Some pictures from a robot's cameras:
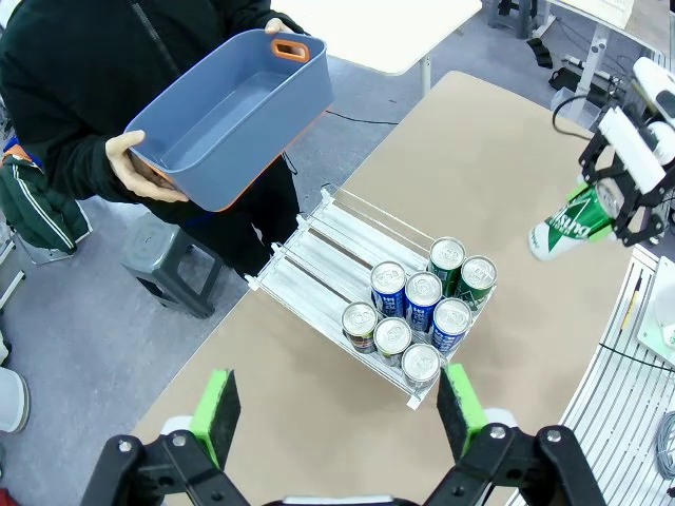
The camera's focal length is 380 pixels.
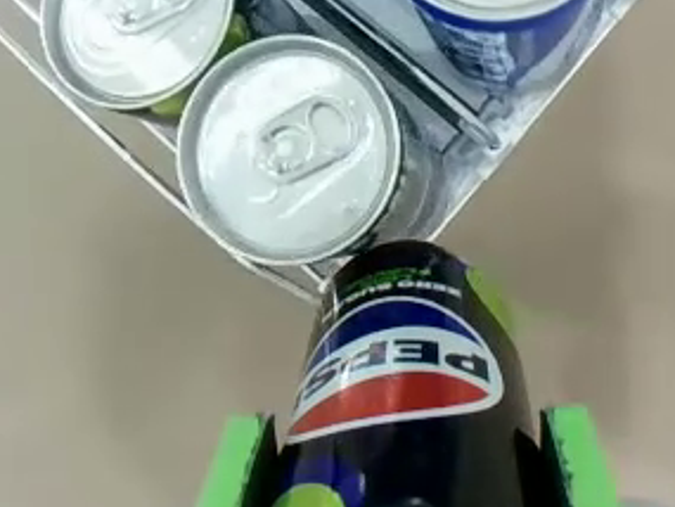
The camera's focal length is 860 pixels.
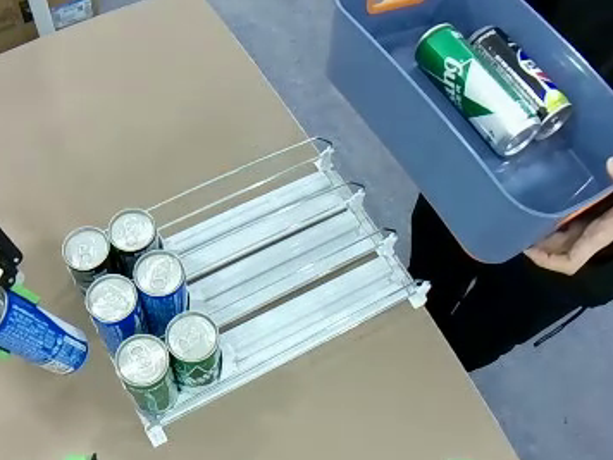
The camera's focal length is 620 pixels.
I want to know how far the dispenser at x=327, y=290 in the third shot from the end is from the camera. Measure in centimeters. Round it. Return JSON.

{"result_cm": 68}

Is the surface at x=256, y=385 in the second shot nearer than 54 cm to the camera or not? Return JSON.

{"result": true}

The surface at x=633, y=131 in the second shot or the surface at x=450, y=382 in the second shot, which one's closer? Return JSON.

{"result": "surface at x=450, y=382 in the second shot"}

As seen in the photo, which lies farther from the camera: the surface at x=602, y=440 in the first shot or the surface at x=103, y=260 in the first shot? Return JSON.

{"result": "surface at x=103, y=260 in the first shot"}

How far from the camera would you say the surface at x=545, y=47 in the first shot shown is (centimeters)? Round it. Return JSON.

{"result_cm": 212}

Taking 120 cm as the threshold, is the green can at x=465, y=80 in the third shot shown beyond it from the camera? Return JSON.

{"result": false}

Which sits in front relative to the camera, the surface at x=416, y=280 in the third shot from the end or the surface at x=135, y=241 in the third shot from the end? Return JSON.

{"result": "surface at x=416, y=280 in the third shot from the end"}

